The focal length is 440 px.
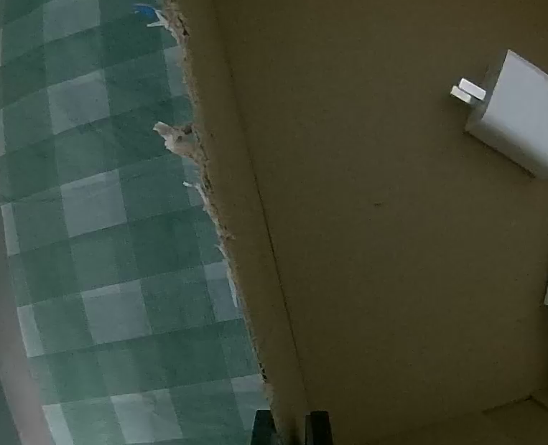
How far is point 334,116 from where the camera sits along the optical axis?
0.701ft

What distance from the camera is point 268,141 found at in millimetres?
214

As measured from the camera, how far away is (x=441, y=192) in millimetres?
209

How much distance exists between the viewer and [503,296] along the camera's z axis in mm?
205

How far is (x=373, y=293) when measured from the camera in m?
0.21

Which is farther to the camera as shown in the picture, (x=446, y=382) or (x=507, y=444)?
(x=446, y=382)

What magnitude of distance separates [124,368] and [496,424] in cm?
19.7

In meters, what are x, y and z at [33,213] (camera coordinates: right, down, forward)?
(-0.133, -0.010, 0.220)

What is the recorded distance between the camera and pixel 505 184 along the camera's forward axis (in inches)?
8.19

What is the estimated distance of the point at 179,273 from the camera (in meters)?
0.22

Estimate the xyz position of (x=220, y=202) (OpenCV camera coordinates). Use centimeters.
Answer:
(-1.2, -0.5, 10.3)

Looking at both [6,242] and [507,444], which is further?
[6,242]

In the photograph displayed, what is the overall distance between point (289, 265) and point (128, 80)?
13.1 centimetres

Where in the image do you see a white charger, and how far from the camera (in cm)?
[526, 123], 18.4 cm

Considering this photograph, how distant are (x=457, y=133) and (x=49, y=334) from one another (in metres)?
0.24

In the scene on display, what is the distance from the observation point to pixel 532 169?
0.20m

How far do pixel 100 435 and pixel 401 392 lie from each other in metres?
0.17

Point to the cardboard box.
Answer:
(220, 170)

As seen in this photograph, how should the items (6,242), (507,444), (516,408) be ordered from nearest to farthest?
(507,444), (516,408), (6,242)
